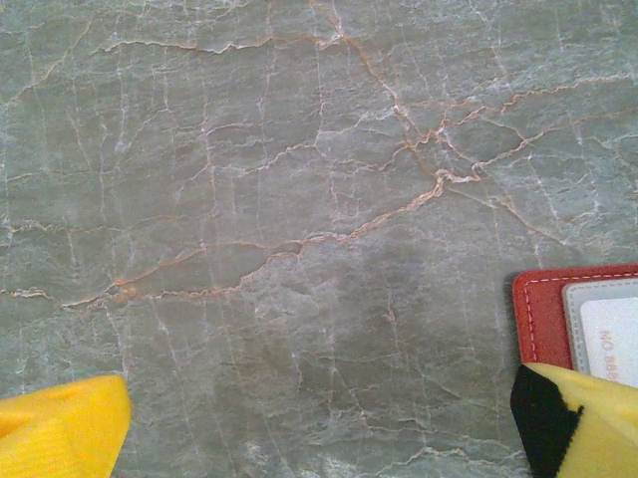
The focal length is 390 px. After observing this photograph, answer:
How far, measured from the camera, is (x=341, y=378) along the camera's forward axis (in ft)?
0.437

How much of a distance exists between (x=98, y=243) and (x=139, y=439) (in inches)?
2.97

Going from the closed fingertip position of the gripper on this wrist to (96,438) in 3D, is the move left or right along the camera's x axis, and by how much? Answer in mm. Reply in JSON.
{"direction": "left", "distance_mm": 47}

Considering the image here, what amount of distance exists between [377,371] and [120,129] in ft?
0.444

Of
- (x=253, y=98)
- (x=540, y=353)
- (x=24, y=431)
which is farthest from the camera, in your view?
(x=253, y=98)

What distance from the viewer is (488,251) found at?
130 mm

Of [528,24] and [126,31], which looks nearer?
[528,24]

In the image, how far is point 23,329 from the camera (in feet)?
0.506

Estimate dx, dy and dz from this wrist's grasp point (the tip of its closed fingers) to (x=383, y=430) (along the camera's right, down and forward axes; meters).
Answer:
(0.022, 0.029, 0.036)

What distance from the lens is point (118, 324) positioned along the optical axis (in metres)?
0.148

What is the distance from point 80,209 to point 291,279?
0.299 feet

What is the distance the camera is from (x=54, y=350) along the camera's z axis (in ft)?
0.496

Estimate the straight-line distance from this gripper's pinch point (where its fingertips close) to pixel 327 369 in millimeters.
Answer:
42

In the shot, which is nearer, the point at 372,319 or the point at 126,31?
the point at 372,319

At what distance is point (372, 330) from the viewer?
133mm

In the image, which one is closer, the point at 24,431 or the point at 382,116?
the point at 24,431

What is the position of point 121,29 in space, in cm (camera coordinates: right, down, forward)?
(-8.0, -8.8, 16.1)

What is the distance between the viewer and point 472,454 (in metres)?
0.124

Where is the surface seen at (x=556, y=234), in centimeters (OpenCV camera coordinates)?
(7.9, -0.2, 12.7)

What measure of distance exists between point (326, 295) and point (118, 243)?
0.084 metres

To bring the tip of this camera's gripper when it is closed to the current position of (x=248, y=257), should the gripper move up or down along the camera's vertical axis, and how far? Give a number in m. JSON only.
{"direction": "up", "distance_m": 0.028}

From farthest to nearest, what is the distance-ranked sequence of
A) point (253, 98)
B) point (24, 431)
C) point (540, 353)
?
point (253, 98), point (540, 353), point (24, 431)

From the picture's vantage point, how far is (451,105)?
0.137 metres

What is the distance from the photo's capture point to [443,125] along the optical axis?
13.7 cm

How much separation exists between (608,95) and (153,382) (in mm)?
187

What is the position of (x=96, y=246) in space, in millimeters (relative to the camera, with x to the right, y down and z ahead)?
(-86, 3, 153)
